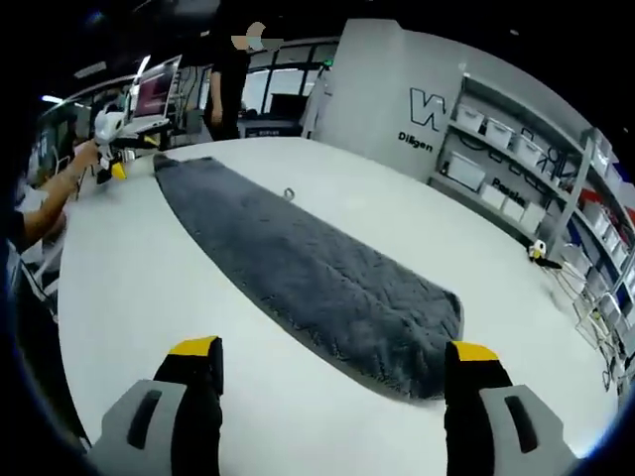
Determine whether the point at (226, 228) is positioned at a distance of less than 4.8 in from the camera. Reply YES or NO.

NO.

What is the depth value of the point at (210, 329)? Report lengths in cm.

Approximately 16.0 cm.

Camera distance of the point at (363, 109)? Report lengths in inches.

Approximately 88.7 in.

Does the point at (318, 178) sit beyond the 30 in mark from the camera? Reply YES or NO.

NO.

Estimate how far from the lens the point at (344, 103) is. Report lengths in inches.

Approximately 90.1 in.

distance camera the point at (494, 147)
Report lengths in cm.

Approximately 129.7 cm.

